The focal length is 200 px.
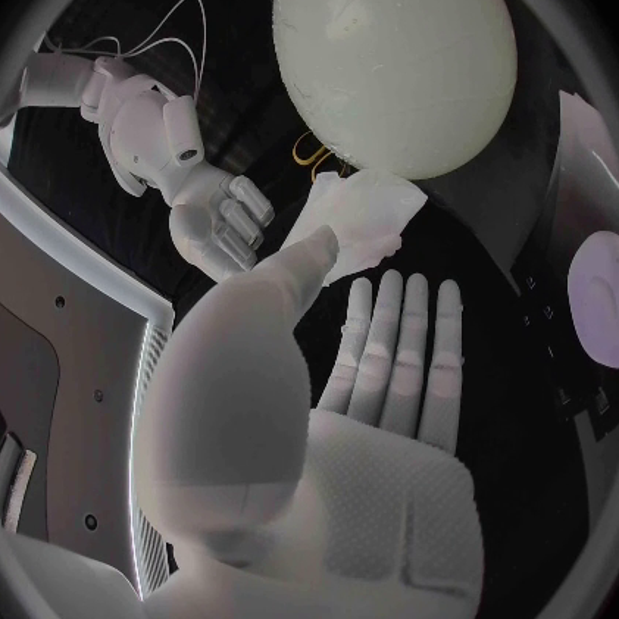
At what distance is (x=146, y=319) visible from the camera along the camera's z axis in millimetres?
1224

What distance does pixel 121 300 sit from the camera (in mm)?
1063

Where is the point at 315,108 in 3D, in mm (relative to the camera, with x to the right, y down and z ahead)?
(4, -90, 91)

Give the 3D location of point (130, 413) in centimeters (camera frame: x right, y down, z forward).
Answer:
(-116.5, 53.5, 90.1)

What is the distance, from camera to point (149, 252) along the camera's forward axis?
113.9 cm

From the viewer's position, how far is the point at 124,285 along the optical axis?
110.9cm

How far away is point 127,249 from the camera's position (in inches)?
41.67

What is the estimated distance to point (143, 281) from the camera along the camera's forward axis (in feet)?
4.155

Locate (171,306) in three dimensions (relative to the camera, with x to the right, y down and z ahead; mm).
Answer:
(-1186, -31, 1466)

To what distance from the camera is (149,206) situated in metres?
0.942

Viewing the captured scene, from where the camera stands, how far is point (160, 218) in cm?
101.9

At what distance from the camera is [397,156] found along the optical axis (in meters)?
0.095
